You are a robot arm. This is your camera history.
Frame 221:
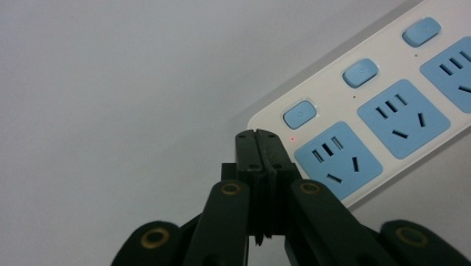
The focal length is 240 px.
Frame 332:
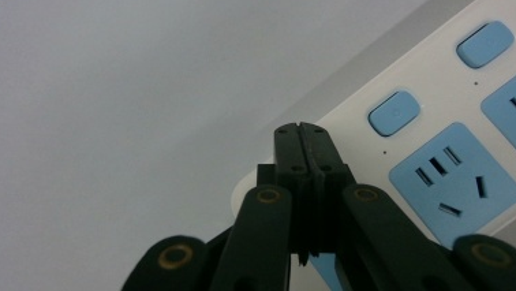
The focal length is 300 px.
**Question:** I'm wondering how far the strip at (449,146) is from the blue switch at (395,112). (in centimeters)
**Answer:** Straight line: 2.3 centimeters.

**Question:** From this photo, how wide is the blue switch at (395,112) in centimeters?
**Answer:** It's about 1.1 centimeters across.

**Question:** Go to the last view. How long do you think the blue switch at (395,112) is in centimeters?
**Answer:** I'd put the blue switch at (395,112) at 1.9 centimeters.

